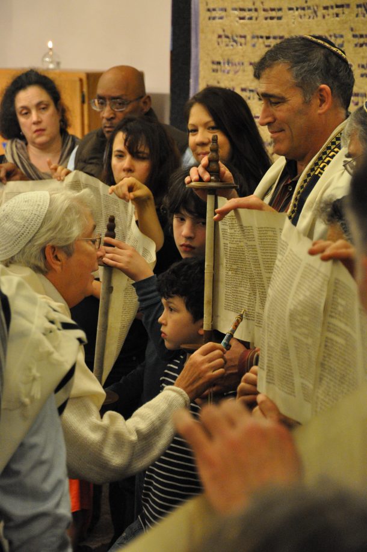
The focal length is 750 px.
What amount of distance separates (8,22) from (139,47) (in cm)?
143

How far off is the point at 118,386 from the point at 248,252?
0.89m

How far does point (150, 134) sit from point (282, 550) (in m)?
2.76

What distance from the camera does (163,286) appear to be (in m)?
2.33

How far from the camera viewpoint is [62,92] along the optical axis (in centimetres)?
605

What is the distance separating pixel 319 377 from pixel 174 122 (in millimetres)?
4614

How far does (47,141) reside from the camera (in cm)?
412

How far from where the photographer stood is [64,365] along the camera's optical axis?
1468mm

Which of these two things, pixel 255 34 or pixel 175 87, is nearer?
pixel 255 34

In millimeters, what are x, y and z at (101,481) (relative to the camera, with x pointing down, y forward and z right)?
(506, 1855, -200)

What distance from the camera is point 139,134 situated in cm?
320

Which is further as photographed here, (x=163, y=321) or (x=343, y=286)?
(x=163, y=321)

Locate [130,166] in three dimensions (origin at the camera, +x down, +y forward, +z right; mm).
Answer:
(-460, 3178, -222)

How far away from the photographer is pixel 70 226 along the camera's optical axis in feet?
7.30

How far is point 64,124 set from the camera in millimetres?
4309

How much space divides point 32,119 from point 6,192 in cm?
100

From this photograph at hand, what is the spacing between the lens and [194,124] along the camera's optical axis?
3.08 metres

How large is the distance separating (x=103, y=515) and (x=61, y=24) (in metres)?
4.66

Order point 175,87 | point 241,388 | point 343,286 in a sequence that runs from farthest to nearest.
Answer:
point 175,87 > point 241,388 > point 343,286

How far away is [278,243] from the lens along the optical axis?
65.8 inches

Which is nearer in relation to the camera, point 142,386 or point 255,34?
point 142,386

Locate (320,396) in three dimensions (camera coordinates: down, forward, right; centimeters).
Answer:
(23, 142, 26)

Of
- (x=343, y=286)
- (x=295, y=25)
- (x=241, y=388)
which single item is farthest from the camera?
(x=295, y=25)
